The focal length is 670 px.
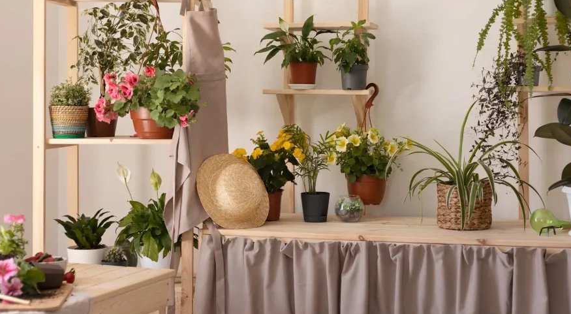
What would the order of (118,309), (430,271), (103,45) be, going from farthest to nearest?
(103,45) → (430,271) → (118,309)

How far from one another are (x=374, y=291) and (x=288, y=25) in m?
1.21

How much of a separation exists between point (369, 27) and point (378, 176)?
650 mm

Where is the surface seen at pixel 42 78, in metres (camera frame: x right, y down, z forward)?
(-0.94, -0.30, 2.58)

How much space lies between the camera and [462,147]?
3002mm

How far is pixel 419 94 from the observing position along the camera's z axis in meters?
3.03

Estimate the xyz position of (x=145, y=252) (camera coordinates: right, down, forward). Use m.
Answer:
(-0.56, 0.38, 2.67)

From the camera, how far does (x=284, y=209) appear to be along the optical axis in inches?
123

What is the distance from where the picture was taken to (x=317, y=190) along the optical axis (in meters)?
3.20

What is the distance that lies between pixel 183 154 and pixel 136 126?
240 mm

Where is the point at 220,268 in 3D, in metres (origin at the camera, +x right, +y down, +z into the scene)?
(-0.25, 0.42, 2.54)

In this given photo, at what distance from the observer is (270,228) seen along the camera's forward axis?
8.40 feet

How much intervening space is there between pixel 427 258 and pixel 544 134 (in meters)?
0.61

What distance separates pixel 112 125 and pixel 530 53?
64.7 inches

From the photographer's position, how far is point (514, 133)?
2768 mm

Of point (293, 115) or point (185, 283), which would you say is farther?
point (293, 115)

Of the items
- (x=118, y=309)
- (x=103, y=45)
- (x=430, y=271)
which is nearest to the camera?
(x=118, y=309)

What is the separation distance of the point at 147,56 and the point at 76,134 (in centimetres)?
45

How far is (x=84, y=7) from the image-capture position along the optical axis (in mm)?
3452

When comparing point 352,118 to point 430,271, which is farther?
point 352,118

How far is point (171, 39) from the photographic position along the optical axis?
10.9 ft

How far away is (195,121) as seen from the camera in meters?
2.54

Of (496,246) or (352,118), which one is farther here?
(352,118)
